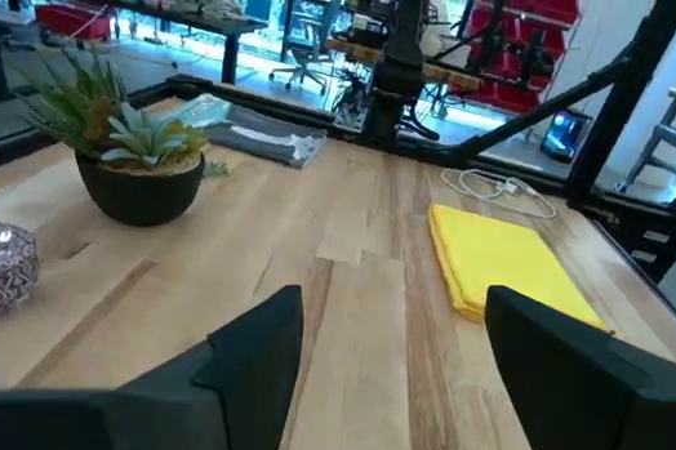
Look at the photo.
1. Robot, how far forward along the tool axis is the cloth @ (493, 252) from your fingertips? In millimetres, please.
377 millimeters.
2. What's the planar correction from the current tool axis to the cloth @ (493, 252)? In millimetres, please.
Right: 150 millimeters, down: 137 millimeters.
